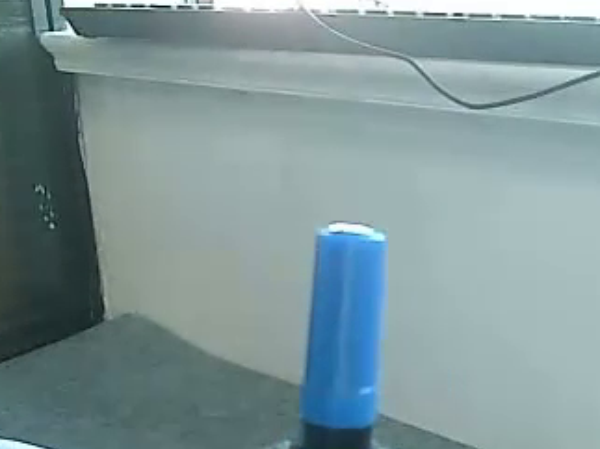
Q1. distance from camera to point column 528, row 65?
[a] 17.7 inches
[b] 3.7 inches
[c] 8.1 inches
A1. a

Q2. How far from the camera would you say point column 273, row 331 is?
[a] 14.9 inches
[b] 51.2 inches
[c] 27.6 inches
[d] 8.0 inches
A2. c

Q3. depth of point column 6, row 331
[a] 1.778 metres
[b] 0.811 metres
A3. b

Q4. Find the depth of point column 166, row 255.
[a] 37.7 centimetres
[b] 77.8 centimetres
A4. b

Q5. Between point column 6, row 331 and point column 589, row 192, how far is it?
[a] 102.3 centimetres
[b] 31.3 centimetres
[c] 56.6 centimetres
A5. c

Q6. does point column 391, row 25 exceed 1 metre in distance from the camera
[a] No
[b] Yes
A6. a

